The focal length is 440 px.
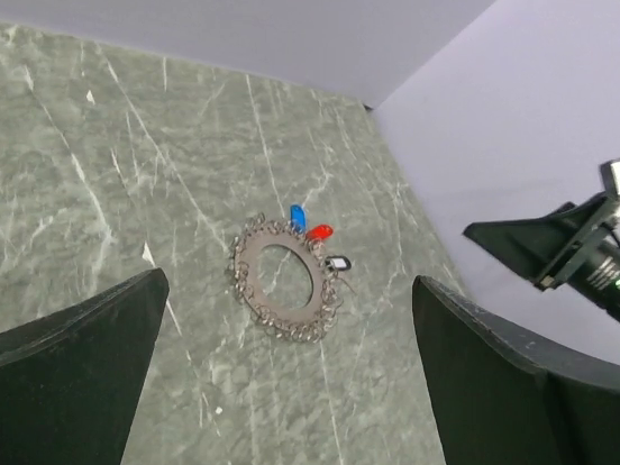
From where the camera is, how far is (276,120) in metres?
0.699

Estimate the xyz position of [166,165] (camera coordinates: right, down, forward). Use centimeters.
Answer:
(-16.5, -7.7, 50.2)

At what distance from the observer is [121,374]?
4.53 inches

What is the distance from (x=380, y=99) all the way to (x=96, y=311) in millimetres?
938

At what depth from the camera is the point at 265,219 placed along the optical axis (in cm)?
56.5

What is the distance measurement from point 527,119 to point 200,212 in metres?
0.619

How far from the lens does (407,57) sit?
2.828ft

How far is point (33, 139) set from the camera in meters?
0.409

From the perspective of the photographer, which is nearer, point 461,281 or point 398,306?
point 398,306

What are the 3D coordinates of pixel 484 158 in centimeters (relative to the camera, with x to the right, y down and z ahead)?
(33.5, -14.1, 84.4)

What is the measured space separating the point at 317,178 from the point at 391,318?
241 mm

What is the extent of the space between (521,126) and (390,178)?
25.2cm

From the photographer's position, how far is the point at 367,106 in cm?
97.4

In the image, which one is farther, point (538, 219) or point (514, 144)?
point (514, 144)

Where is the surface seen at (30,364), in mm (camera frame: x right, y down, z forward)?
(-50, 24, 77)

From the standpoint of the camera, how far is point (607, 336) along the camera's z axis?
2.457 ft

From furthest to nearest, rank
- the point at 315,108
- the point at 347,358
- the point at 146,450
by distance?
the point at 315,108
the point at 347,358
the point at 146,450

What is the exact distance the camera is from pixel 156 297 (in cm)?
14.1

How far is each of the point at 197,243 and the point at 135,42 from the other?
0.946ft

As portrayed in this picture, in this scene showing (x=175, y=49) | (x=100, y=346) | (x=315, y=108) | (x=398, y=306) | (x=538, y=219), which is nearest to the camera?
(x=100, y=346)

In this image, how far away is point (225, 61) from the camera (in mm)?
666

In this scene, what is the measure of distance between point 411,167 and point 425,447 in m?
0.571

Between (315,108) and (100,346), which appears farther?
(315,108)
